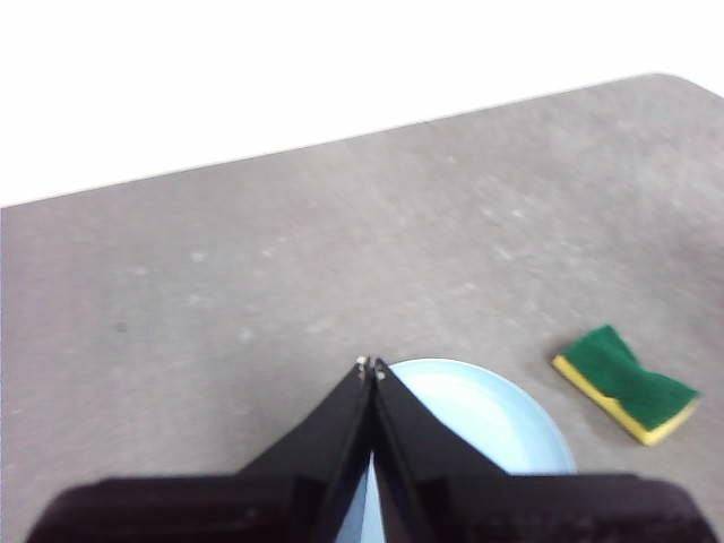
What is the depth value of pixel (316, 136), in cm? 81
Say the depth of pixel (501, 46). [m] 0.84
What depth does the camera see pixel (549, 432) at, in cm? 44
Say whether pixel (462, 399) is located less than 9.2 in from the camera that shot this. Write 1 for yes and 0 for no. 0
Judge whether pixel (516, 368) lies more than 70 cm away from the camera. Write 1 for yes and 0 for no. 0
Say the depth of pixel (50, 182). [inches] 27
